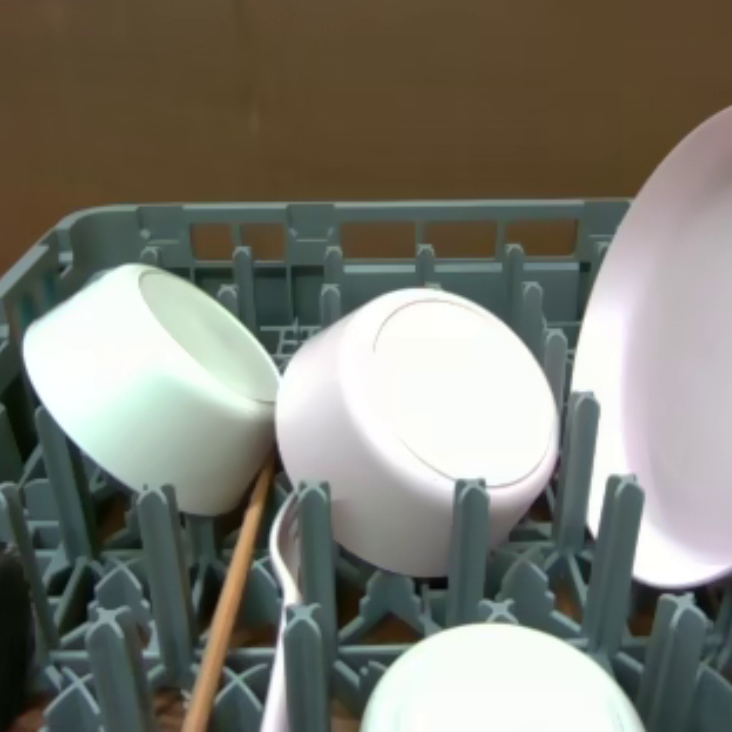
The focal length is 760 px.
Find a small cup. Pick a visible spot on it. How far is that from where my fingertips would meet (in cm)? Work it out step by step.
Where the fingertips would meet: pixel (388, 585), depth: about 9.5 cm
Small cup: pixel (148, 367), depth: about 28.5 cm
Forward = object depth - fingertip depth = 28.5 - 9.5 = 19.0 cm
Right of the fingertips: about -9.0 cm
Down from the fingertips: about -1.2 cm
Total distance = sqrt(forward^2 + right^2 + down^2) = sqrt(19.0^2 + (-9.0)^2 + (-1.2)^2) = 21.1 cm
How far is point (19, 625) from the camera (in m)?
0.093
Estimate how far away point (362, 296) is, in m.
0.499
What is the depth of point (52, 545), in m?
0.337
